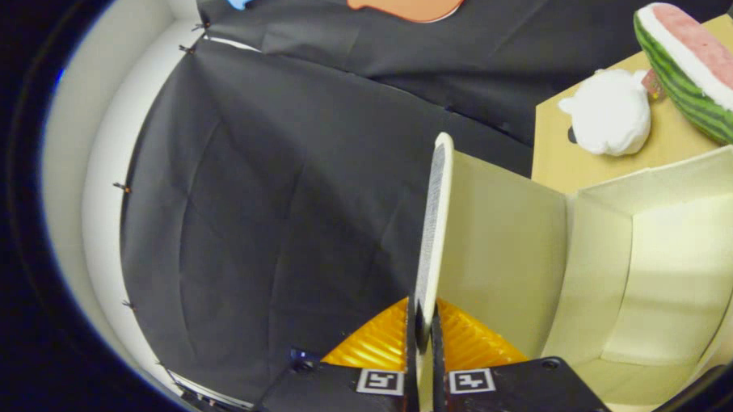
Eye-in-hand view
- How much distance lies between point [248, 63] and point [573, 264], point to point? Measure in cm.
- 113.3 cm.
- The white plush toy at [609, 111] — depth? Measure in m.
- 0.235 m.
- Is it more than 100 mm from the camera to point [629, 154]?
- Yes.
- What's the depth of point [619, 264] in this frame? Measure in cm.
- 20.8 cm.
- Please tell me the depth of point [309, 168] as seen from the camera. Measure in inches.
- 31.5 in.
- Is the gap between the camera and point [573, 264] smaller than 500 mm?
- Yes.
